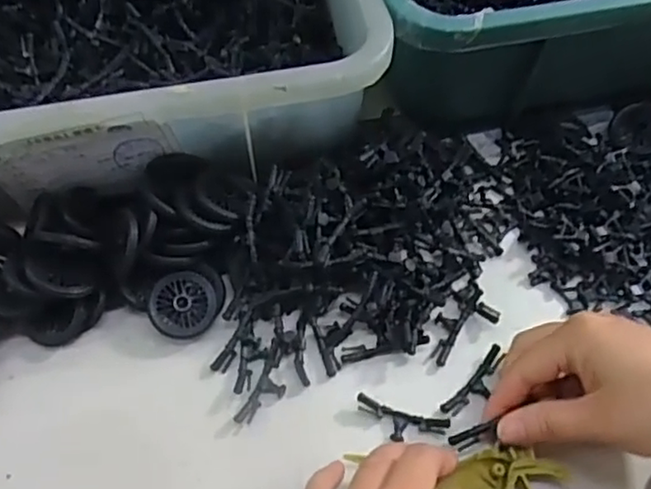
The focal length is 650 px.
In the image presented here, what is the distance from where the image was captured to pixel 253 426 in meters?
0.34

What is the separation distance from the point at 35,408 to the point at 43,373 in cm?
1.9

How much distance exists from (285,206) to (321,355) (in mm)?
88

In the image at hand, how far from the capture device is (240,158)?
0.39m

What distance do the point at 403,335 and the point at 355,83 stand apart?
0.14 metres

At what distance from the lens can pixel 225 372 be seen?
1.162 feet

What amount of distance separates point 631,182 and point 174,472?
307mm

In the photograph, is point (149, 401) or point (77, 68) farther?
point (77, 68)

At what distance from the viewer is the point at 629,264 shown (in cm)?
38.0

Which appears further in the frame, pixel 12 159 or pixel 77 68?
pixel 77 68

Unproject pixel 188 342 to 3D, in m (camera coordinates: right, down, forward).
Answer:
(-0.076, 0.055, 0.365)

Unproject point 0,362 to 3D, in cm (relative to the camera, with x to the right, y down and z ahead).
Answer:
(-17.9, 6.5, 35.8)

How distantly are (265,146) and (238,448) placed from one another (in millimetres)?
174

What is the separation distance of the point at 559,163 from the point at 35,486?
0.35m

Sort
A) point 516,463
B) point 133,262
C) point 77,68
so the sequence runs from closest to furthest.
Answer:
point 516,463 < point 133,262 < point 77,68

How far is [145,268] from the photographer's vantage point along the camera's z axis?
0.36 meters

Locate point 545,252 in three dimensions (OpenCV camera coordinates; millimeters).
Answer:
(131, 5, 390)

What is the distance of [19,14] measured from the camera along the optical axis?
1.457 ft

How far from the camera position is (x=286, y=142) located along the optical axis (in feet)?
1.29

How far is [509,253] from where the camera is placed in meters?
0.40

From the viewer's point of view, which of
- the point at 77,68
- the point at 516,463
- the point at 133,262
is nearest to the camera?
the point at 516,463

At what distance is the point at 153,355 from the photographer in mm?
362

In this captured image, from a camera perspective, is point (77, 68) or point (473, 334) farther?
point (77, 68)
